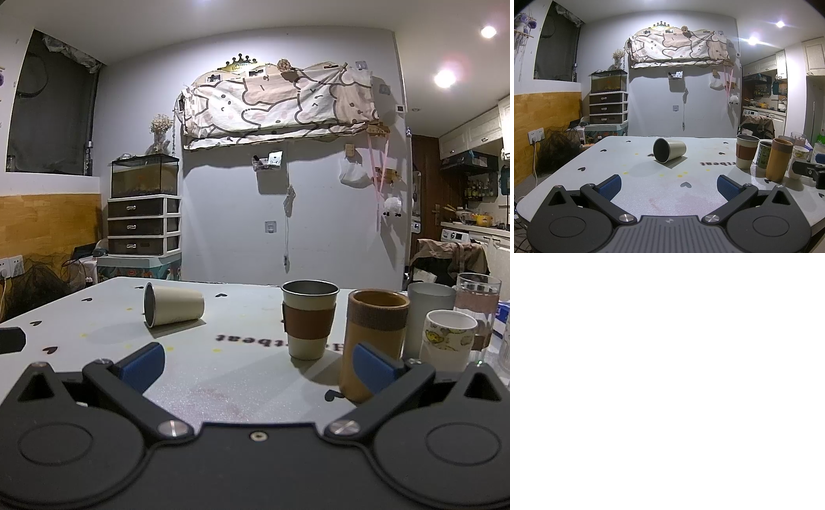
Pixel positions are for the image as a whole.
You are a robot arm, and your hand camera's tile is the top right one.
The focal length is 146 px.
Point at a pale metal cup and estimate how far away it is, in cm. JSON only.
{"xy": [669, 150], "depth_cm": 44.7}
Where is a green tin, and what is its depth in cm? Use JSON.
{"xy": [763, 157], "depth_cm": 41.6}
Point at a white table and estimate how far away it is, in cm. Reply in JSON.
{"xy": [634, 175], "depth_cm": 39.5}
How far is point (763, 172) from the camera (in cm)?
39.5
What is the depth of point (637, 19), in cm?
106.2
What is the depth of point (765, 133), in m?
1.310
